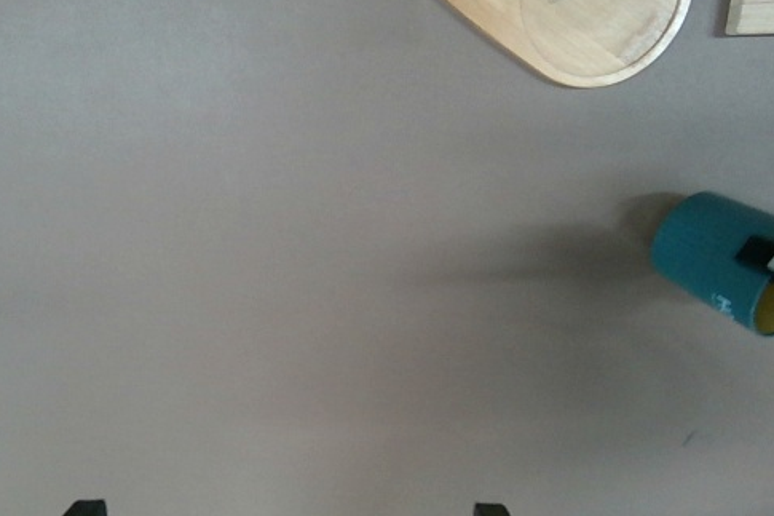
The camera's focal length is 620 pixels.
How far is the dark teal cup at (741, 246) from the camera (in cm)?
47.6
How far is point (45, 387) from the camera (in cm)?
59.7
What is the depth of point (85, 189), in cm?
53.2
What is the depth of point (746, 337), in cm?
55.9
